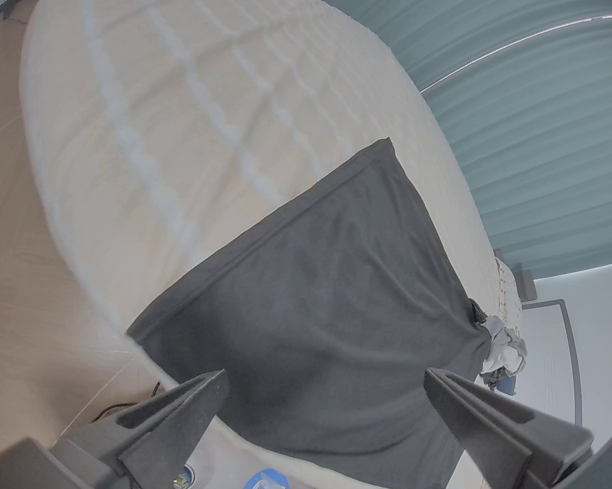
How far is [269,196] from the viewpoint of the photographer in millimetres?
179

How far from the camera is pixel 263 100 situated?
8.15 inches

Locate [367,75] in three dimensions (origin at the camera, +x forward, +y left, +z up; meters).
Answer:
(0.457, -0.145, 0.430)

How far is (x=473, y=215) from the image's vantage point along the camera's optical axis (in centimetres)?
87.1

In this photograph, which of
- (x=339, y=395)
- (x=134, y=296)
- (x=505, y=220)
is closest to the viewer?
(x=134, y=296)

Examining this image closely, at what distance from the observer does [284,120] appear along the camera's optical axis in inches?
8.56

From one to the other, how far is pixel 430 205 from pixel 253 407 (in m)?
0.494

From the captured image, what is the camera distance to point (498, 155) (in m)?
1.070

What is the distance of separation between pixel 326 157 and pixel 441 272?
0.966 ft

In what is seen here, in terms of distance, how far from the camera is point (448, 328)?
0.327 m

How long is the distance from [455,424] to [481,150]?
1.711m

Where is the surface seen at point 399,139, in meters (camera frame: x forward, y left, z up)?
(0.429, -0.200, 0.237)

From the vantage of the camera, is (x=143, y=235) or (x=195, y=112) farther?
(x=195, y=112)

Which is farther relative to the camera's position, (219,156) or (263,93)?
(263,93)

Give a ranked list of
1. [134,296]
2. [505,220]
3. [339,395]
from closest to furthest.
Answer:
1. [134,296]
2. [339,395]
3. [505,220]

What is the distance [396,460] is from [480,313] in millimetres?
425

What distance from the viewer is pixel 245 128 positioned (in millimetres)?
183

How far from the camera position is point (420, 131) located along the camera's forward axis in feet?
1.980

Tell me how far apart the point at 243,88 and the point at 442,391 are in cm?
28.2

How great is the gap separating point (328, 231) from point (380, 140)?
0.245 m

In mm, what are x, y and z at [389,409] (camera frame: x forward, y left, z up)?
(186, -91, -183)

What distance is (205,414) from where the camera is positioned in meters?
0.068

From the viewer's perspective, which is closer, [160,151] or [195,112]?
[160,151]
